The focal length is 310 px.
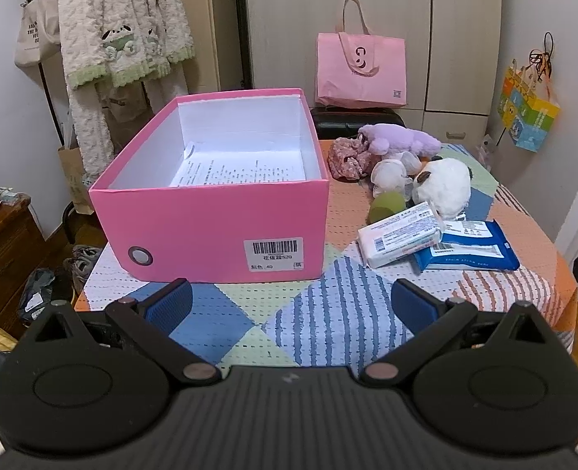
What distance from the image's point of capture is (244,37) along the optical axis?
1.073m

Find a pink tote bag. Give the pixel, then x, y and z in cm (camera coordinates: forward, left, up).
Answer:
[360,68], at (91.8, -24.2, 55.6)

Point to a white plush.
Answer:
(445, 187)

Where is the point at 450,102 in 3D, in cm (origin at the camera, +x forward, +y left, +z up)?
(107.9, -67.4, 53.8)

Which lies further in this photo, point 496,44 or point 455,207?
point 496,44

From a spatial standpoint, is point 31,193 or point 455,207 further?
point 31,193

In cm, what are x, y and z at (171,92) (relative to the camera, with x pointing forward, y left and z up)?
(110.3, 48.3, 57.3)

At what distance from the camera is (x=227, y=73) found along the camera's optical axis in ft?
3.929

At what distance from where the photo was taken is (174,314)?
0.112 metres

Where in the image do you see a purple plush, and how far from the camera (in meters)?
(401,139), 0.366 meters

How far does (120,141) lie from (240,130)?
3.622ft

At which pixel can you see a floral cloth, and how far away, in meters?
(345, 157), 0.423 meters

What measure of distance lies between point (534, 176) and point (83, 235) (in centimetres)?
198.5

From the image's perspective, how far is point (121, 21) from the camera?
2.176 feet

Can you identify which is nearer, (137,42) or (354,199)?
(354,199)

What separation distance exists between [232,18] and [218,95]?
0.998 meters

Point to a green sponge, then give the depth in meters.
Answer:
(387,207), 0.325 meters

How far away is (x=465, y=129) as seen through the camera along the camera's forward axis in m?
1.154

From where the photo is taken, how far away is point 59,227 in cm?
124.5

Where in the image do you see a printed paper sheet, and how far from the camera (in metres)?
[239,170], 0.455 metres

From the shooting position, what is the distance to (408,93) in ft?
3.516

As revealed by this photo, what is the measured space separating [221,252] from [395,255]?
0.533 feet

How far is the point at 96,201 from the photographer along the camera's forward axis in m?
0.225
